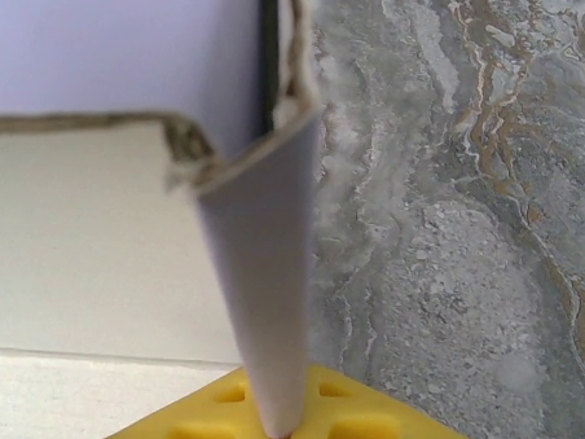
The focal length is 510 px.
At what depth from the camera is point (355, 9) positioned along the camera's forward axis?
248mm

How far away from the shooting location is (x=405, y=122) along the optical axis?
21.2 centimetres

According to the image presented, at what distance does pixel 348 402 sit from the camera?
0.261 feet

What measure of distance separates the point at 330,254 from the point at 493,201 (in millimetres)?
66

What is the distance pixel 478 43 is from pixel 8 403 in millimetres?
236

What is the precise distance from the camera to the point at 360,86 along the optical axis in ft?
0.728

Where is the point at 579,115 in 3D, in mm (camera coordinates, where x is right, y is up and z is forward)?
(121, 44, 215)

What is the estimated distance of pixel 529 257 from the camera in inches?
7.15

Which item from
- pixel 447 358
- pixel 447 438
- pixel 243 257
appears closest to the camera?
pixel 243 257

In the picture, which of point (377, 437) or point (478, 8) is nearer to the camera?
point (377, 437)

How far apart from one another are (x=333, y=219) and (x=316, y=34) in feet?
0.332

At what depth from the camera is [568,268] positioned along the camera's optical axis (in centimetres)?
18.0

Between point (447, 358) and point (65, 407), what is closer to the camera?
point (65, 407)

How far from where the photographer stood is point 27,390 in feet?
0.465

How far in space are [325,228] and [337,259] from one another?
0.013 metres

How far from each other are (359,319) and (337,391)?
87mm

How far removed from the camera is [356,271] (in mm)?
177

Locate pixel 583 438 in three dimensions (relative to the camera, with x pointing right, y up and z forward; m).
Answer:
(0.085, -0.064, 0.152)

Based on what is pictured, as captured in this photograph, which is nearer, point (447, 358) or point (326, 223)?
point (447, 358)

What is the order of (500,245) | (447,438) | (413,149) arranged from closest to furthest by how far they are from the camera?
(447,438) < (500,245) < (413,149)

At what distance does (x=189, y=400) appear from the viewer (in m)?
0.080

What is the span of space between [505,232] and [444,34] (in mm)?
107

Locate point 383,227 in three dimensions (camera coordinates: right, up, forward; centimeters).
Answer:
(3.3, -0.3, 18.7)
